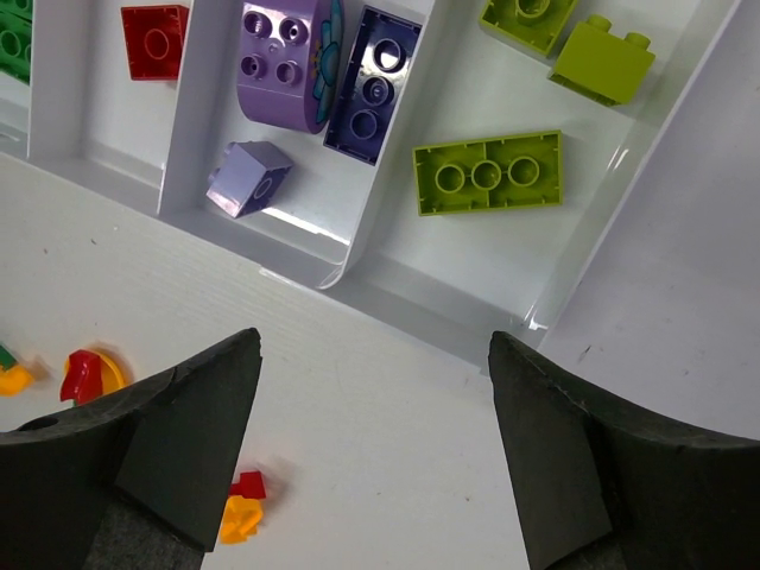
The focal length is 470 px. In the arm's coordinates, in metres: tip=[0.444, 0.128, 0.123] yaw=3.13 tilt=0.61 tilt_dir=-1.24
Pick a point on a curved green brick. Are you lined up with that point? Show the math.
Curved green brick: at (534, 24)
Going straight down, the gripper lands at: (426, 259)
Offset right in the picture: about 0.045 m
Offset up in the picture: about 0.106 m
Picture right, in the arm's axes = (cos(yaw), sin(yaw)) = (cos(3.13), sin(3.13)) = (-1.000, 0.012)
Picture up, in the arm's axes = (-sin(yaw), cos(yaw)) = (-0.012, -1.000)
Move = offset right * picture right + offset up * picture up = 0.045 * (-1.000, 0.012) + 0.106 * (-0.012, -1.000) = (-0.046, -0.105) m
Goal = tip + move = (0.444, 0.128) + (-0.046, -0.105) = (0.398, 0.023) m
Length of the move = sqrt((-0.046)^2 + (-0.105)^2) = 0.115 m
Lined up (within 0.02 m)? 0.115 >= 0.02, so no
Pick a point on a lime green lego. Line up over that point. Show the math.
Lime green lego: at (505, 172)
Going straight down, the gripper lands at: (426, 259)
Offset right in the picture: about 0.037 m
Offset up in the picture: about 0.047 m
Picture right, in the arm's axes = (cos(yaw), sin(yaw)) = (cos(3.13), sin(3.13)) = (-1.000, 0.012)
Picture up, in the arm's axes = (-sin(yaw), cos(yaw)) = (-0.012, -1.000)
Move = offset right * picture right + offset up * picture up = 0.037 * (-1.000, 0.012) + 0.047 * (-0.012, -1.000) = (-0.038, -0.047) m
Goal = tip + move = (0.444, 0.128) + (-0.038, -0.047) = (0.406, 0.081) m
Length of the move = sqrt((-0.038)^2 + (-0.047)^2) = 0.060 m
Lined up already (within 0.02 m)? 0.060 >= 0.02, so no
